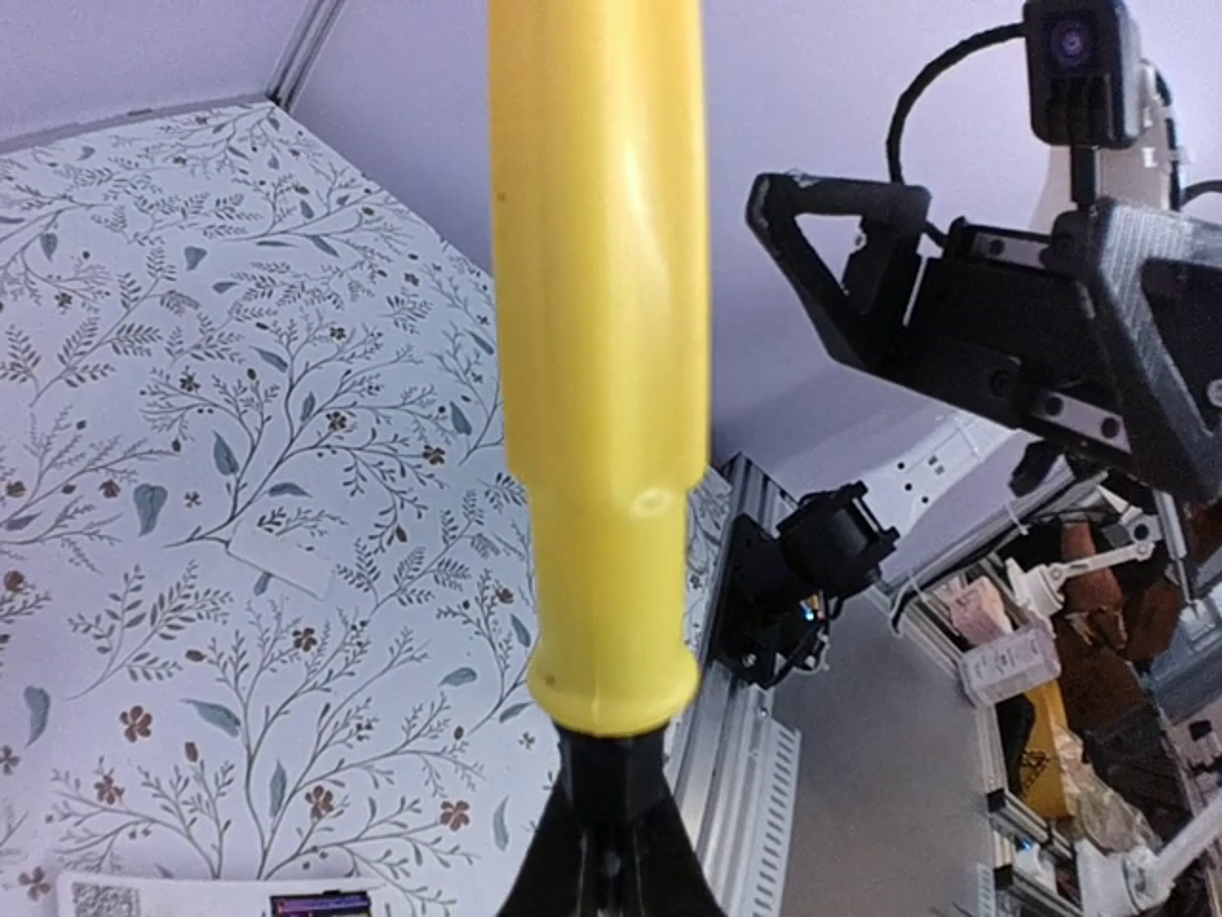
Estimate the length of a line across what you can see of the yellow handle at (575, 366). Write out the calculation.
True size ~ 1.7 cm
Endpoints: (503, 368), (707, 365)
Size in the image = sqrt((707 - 503)**2 + (368 - 365)**2) = 204 px
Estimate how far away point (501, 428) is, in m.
0.523
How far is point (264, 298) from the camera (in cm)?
44.1
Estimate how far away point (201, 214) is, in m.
0.446
